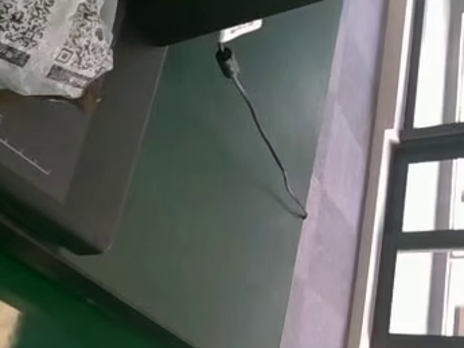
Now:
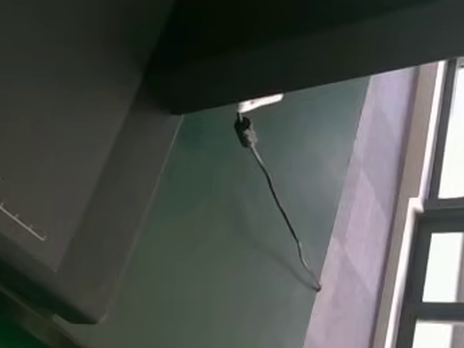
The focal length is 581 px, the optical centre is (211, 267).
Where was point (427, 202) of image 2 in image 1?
[402, 132]
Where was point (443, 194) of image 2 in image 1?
[417, 123]
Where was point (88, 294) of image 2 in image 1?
[92, 225]
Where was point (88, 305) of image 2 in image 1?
[93, 235]
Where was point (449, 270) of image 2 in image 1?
[427, 200]
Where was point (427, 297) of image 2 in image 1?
[406, 227]
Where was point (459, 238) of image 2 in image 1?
[435, 167]
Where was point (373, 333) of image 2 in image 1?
[356, 267]
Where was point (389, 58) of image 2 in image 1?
out of view
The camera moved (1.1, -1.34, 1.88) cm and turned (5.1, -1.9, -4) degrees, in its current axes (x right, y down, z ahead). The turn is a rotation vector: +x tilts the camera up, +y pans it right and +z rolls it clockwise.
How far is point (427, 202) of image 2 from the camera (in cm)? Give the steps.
In image 1: (402, 132)
Lens distortion: small
With the camera's turn undone = (402, 132) rotated by (-5.1, 1.9, 4) degrees = (428, 198)
Parallax in y = 198 - 202 = -4 px, too small to triangulate
Depth ≈ 279.1 cm
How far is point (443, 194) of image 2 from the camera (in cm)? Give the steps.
In image 1: (417, 123)
Lens distortion: small
With the camera's turn undone = (417, 123) rotated by (-5.1, 1.9, 4) degrees = (443, 191)
Parallax in y = 191 - 194 = -3 px, too small to triangulate
Depth ≈ 291.4 cm
